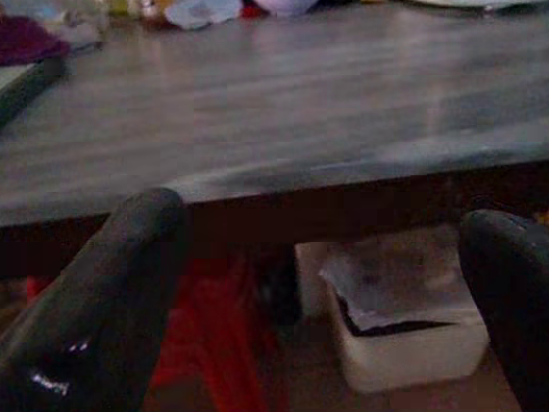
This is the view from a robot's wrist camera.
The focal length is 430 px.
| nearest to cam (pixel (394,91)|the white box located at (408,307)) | Pixel (394,91) |
